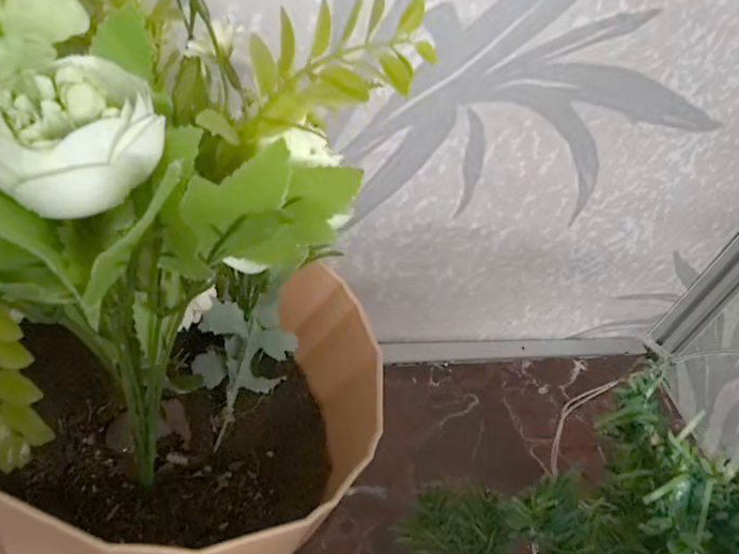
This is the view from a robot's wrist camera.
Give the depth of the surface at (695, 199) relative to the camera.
68.7 cm

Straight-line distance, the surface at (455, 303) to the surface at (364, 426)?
33.5 cm

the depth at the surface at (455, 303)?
67.5 cm

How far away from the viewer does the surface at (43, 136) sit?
20.2 cm

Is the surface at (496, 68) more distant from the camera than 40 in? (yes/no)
no

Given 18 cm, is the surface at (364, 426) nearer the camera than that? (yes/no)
no

